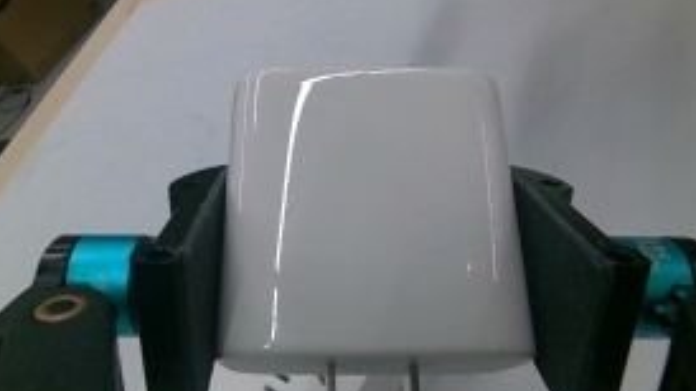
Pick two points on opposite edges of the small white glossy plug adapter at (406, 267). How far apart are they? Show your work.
Actual size ≈ 4.6 cm
Endpoints: (225, 271), (522, 266)
Apparent size = √((522 - 225)² + (271 - 266)²) = 297 px
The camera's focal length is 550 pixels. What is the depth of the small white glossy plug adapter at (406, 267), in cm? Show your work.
Distance from the camera = focal length × actual size / apparent size = 550 × 4.6 / 297 = 8.5 cm
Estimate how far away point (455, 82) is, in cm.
8.6
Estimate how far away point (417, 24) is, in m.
0.35
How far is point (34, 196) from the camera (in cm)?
42.0
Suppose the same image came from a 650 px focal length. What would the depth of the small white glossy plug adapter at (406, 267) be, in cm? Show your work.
Distance from the camera = focal length × actual size / apparent size = 650 × 4.6 / 297 = 10.1 cm
